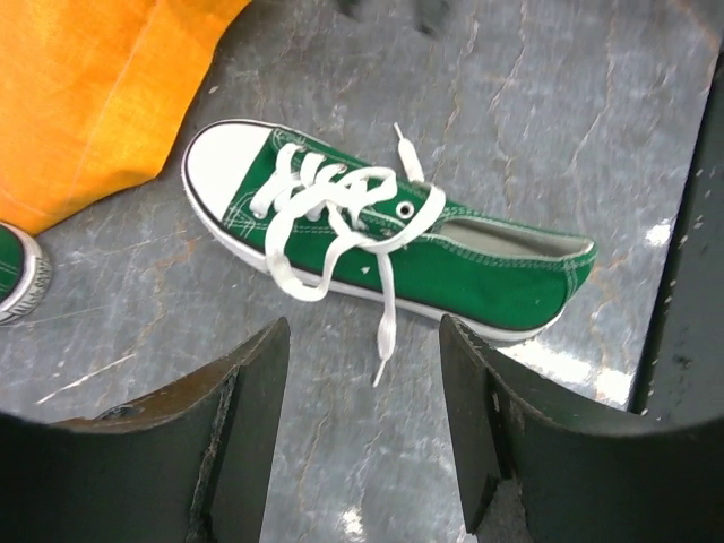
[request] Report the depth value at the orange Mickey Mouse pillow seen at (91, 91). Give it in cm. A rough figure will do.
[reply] Somewhere near 28 centimeters.
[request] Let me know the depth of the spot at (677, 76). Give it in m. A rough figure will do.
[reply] The depth is 0.33 meters.
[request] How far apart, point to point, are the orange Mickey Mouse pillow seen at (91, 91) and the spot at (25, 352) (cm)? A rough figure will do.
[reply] The distance is about 18 centimeters.
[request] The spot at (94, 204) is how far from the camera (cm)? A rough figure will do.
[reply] It's about 32 centimeters away.
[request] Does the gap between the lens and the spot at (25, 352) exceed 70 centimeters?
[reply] No
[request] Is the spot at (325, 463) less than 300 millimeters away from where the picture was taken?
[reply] Yes
